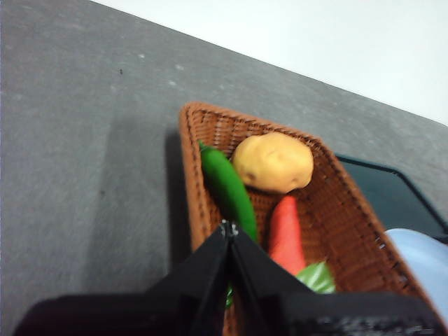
- you're the gripper. is the basket at [346, 223] less than 12 centimeters from your fingertips?
- No
